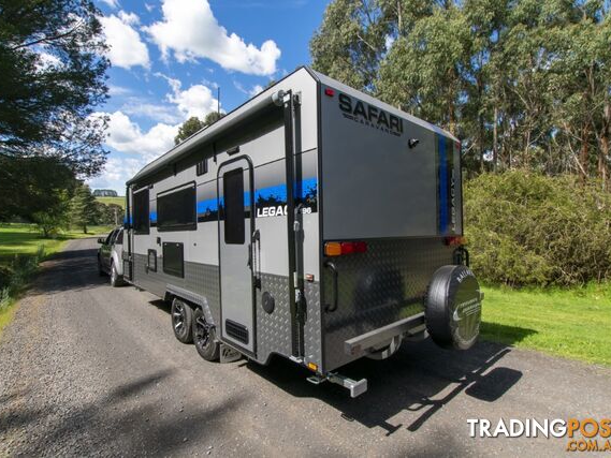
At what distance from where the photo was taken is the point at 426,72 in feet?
46.4

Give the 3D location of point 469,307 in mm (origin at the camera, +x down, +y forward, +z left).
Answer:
(776, 3521, -1626)

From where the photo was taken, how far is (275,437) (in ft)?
9.69

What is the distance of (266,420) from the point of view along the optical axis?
3.19 m

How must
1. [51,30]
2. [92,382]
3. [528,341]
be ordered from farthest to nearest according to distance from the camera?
[51,30] → [528,341] → [92,382]

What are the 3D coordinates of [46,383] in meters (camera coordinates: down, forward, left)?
(1.80, 4.00, 3.02)

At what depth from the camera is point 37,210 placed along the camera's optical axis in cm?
1725

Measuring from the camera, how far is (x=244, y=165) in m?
3.62

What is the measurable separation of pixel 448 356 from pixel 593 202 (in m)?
6.56

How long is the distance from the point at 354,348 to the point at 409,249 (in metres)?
1.34

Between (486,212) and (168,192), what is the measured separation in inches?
295

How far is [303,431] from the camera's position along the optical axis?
3.01 metres

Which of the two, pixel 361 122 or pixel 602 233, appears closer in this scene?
pixel 361 122

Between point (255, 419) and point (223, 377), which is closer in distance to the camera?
point (255, 419)

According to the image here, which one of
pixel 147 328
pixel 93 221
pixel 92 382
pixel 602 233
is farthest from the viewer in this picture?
pixel 93 221

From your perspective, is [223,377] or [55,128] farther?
[55,128]

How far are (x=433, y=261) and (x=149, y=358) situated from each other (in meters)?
3.91

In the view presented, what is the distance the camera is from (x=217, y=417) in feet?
10.7

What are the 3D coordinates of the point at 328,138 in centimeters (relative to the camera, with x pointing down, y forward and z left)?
(-74, 289, -18)

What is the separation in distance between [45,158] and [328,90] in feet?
42.9

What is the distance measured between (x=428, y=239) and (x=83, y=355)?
490 centimetres

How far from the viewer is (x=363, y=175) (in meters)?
3.23

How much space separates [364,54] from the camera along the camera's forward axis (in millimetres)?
20985
